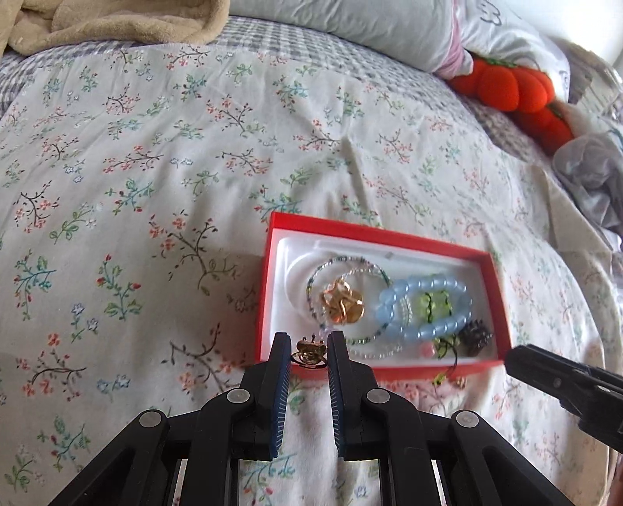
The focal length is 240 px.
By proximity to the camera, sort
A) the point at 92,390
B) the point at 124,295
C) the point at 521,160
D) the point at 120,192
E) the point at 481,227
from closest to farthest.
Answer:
1. the point at 92,390
2. the point at 124,295
3. the point at 120,192
4. the point at 481,227
5. the point at 521,160

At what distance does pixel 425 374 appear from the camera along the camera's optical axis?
0.169m

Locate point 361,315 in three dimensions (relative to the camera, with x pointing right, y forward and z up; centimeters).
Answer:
(3.0, 17.1, -3.3)

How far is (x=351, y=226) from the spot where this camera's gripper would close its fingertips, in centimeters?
8.3

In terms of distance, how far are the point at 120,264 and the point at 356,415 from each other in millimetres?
191

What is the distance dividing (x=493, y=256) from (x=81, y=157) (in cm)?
47.3

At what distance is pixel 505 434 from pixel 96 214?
16.35 inches

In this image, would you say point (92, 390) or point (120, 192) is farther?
point (120, 192)

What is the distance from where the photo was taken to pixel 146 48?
0.263 metres

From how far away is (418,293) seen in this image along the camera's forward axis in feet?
0.632

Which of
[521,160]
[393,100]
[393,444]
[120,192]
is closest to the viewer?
[393,444]

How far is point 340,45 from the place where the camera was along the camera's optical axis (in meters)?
0.490

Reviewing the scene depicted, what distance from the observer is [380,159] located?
0.344 metres

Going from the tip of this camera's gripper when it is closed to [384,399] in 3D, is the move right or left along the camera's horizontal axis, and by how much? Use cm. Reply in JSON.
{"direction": "right", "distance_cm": 2.1}

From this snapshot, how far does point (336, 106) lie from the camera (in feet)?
1.118

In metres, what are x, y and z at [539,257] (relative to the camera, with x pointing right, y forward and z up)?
(0.345, 0.332, 0.007)

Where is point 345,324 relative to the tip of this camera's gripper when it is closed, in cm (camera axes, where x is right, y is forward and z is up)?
(2.0, 4.0, -0.3)

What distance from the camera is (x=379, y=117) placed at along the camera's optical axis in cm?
35.5

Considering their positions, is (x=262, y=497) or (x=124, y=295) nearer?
(x=262, y=497)

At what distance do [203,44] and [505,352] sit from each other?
49.6 cm

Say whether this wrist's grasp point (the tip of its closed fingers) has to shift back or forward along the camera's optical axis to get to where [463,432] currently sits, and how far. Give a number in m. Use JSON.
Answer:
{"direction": "back", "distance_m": 0.073}

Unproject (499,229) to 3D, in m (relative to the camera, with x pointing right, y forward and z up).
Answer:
(0.257, 0.330, 0.046)

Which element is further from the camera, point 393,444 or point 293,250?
point 293,250

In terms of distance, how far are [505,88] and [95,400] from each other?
93.0 cm

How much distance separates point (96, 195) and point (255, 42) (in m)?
0.342

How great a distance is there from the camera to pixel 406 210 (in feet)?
0.927

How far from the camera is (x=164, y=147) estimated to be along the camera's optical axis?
0.248m
